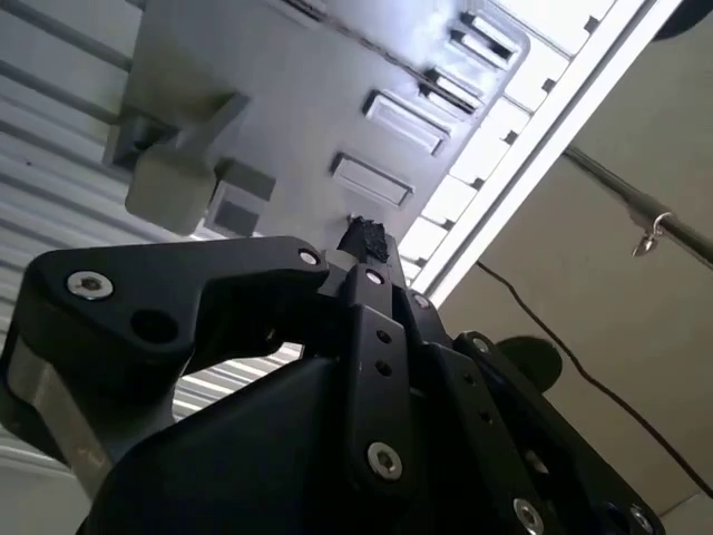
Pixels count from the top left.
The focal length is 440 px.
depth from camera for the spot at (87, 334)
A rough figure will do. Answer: About 6 cm.
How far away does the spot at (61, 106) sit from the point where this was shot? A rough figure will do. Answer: About 29 cm.
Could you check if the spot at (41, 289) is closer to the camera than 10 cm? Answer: Yes.
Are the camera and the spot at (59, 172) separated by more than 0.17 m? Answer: Yes.
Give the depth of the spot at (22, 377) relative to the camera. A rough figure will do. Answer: About 7 cm.
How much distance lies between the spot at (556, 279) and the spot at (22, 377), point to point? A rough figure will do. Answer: About 147 cm.
